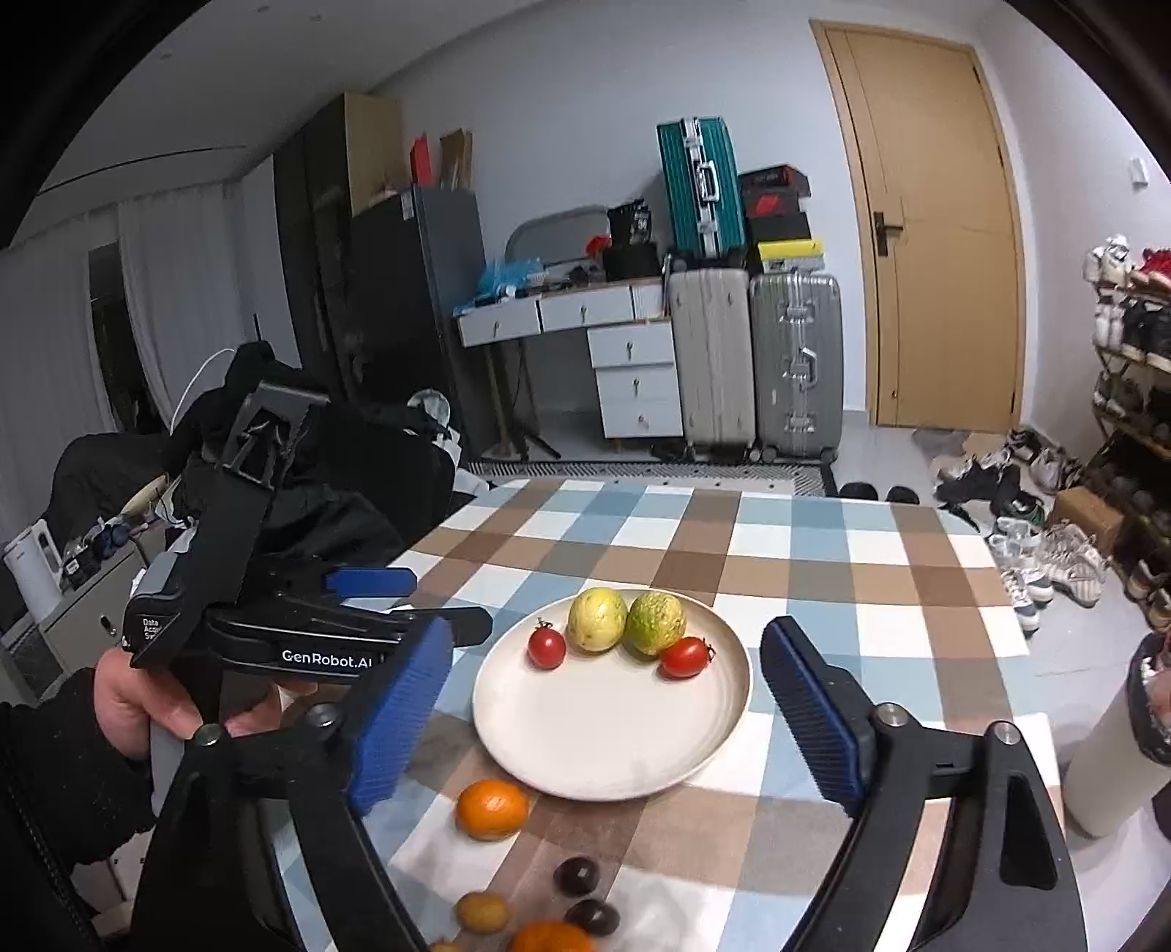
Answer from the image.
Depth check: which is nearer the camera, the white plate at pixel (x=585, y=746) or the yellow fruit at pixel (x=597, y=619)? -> Should be the white plate.
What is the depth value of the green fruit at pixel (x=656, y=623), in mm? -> Around 318 millimeters.
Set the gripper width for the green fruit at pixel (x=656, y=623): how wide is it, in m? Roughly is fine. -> Looks like 0.04 meters.
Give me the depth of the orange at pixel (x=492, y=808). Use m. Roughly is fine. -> Roughly 0.20 meters.
